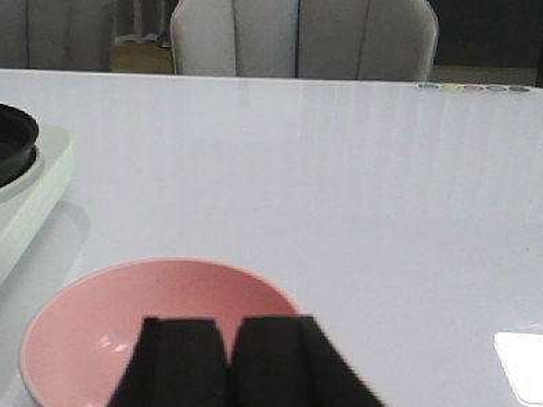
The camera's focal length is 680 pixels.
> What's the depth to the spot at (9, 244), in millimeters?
404 millimeters
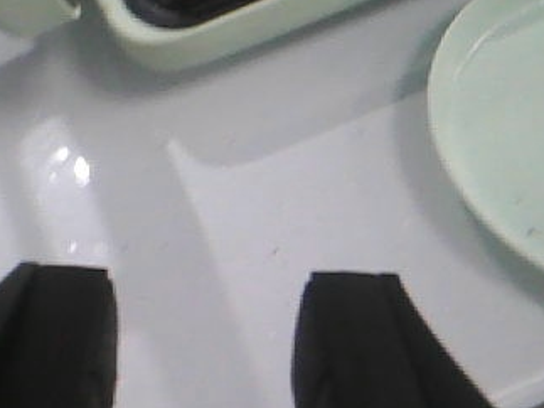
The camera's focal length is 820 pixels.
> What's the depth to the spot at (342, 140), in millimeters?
391 millimeters
